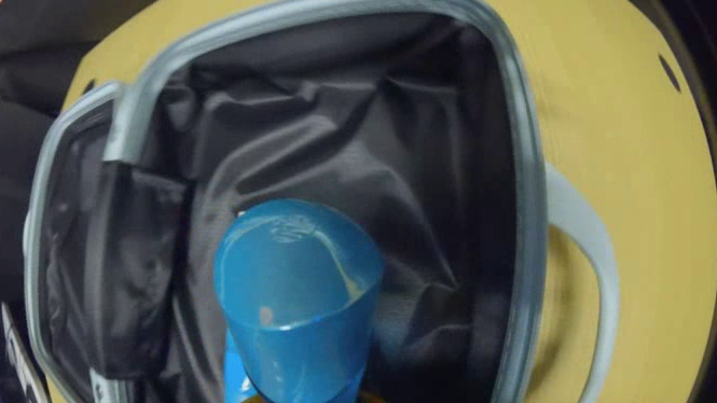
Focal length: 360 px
Work out how far the spot at pixel (565, 164) is from the camera's viewpoint. I need it in meters. Use a full sentence. -> The camera depth at the spot at pixel (565, 164) is 0.209 m.
How far back from the lens is the spot at pixel (542, 88)? I need it in meters. Use a full sentence. -> Relative to the camera, the spot at pixel (542, 88) sits at a depth of 0.222 m.
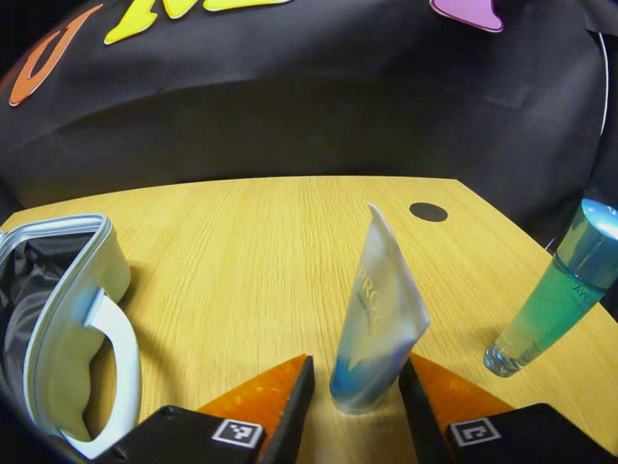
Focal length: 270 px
Work out how far the wooden table at pixel (245, 276) is from the camera's viewpoint. I need it in meters. Use a full sentence. -> The camera depth at the wooden table at pixel (245, 276) is 0.225 m.
How far back from the lens is the spot at pixel (281, 333)? I need it in meters. Use a full sentence. -> Relative to the camera, the spot at pixel (281, 333) sits at a depth of 0.174 m.
